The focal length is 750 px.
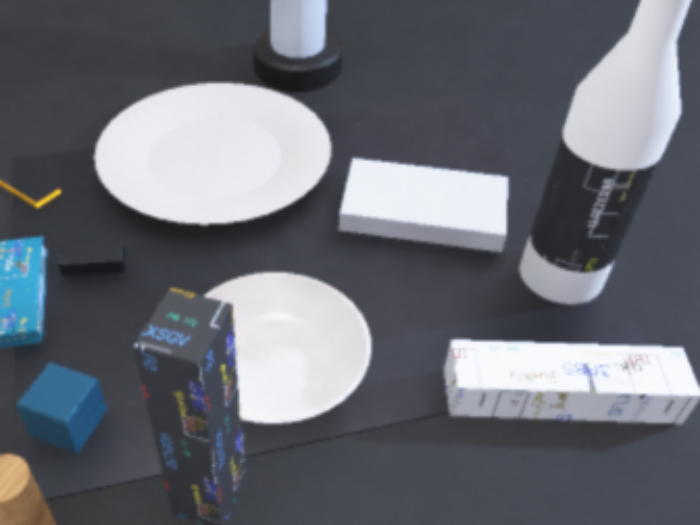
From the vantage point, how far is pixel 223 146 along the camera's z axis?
0.837m

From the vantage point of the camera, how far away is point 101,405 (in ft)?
1.869

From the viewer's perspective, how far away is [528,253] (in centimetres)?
70.5

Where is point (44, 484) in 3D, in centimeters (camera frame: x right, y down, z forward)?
(-22.6, 16.4, 53.3)

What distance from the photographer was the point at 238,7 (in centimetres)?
108.6

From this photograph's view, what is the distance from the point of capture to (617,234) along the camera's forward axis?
0.649 m

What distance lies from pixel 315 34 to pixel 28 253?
43.5 centimetres

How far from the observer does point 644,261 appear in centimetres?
75.1

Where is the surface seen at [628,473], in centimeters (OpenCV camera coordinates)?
(20.8, 16.0, 57.9)

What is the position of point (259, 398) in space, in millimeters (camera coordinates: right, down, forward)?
(-73, 110, 597)

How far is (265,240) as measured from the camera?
737mm

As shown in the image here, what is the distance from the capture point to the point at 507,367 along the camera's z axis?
593 millimetres

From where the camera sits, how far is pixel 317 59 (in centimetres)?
92.4
